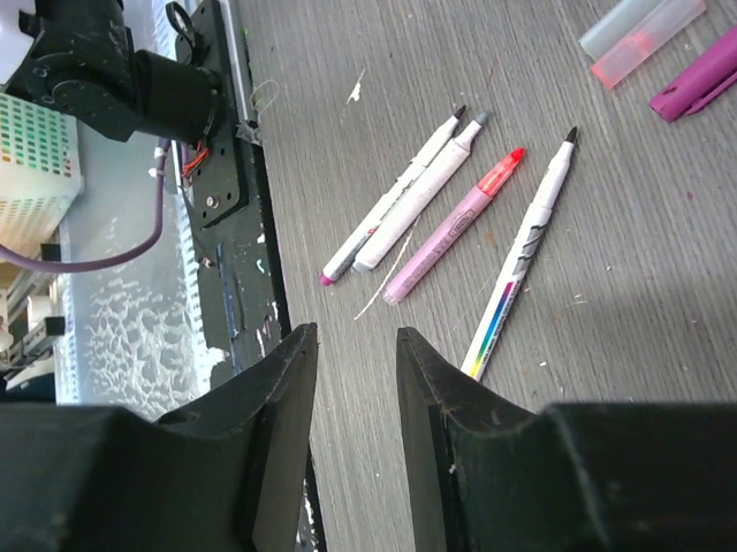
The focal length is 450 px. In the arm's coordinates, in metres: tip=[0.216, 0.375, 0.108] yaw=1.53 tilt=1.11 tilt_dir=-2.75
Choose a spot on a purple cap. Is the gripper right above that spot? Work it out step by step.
Purple cap: pixel (709, 75)
Going straight down, the gripper lands at: (475, 329)
Gap right in the image ~ 0.095 m
Gap up in the image ~ 0.091 m
Image right, in the arm's axes = (cos(yaw), sin(yaw)) = (cos(1.53), sin(1.53)) = (0.041, 0.999)
Image up, in the arm's axes = (-sin(yaw), cos(yaw)) = (-0.999, 0.041)
Move = gap right * image right + gap up * image up = 0.095 * (0.041, 0.999) + 0.091 * (-0.999, 0.041) = (-0.087, 0.099) m
Goal = tip + move = (0.216, 0.375) + (-0.087, 0.099) = (0.129, 0.474) m
Length of the move = sqrt((-0.087)**2 + 0.099**2) = 0.132 m
Lined up (within 0.02 m)? 0.132 >= 0.02, so no
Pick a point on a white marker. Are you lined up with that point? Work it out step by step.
White marker: pixel (456, 152)
Going straight down, the gripper lands at: (475, 329)
Gap right in the image ~ -0.007 m
Gap up in the image ~ 0.088 m
Image right, in the arm's axes = (cos(yaw), sin(yaw)) = (cos(1.53), sin(1.53)) = (0.041, 0.999)
Image up, in the arm's axes = (-sin(yaw), cos(yaw)) = (-0.999, 0.041)
Move = gap right * image right + gap up * image up = -0.007 * (0.041, 0.999) + 0.088 * (-0.999, 0.041) = (-0.088, -0.003) m
Goal = tip + move = (0.216, 0.375) + (-0.088, -0.003) = (0.128, 0.372) m
Length of the move = sqrt((-0.088)**2 + (-0.003)**2) = 0.088 m
Lined up (within 0.02 m)? 0.088 >= 0.02, so no
